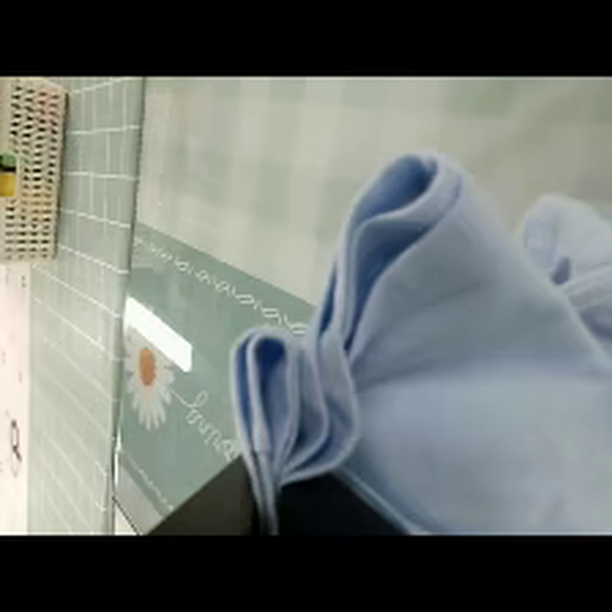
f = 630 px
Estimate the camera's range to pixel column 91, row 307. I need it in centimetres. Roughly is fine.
75 cm

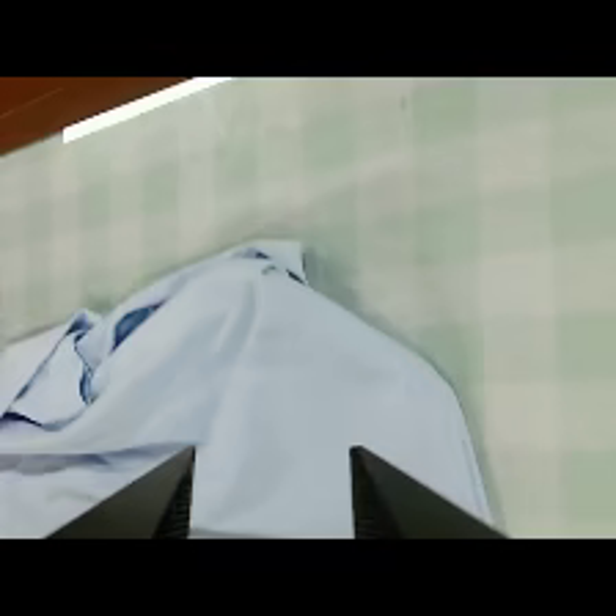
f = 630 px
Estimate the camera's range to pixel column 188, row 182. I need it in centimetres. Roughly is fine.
49 cm

